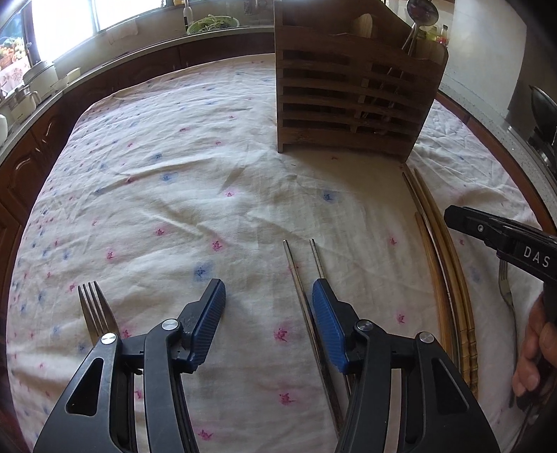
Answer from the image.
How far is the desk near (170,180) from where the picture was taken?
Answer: 0.173 m
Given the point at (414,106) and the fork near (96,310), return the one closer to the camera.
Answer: the fork near (96,310)
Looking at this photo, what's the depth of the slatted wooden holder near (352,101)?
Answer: 0.155 m
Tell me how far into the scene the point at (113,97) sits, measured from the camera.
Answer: 0.297 m
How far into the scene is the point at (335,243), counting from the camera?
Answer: 0.143 m
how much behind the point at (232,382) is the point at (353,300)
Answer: 0.029 m
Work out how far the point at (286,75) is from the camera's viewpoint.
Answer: 0.138 m
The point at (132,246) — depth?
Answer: 0.134 m
